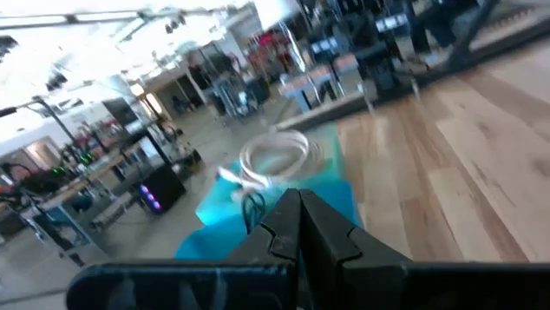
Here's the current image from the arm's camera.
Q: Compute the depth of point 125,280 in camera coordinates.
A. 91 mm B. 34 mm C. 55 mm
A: B
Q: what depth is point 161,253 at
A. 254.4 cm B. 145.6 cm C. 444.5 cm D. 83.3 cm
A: A
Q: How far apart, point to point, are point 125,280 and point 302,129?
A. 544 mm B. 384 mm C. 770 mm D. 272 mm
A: C
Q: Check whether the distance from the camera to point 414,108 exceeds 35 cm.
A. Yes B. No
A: A
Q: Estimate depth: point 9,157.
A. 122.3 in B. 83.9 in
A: A
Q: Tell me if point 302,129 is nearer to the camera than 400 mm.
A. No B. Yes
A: A
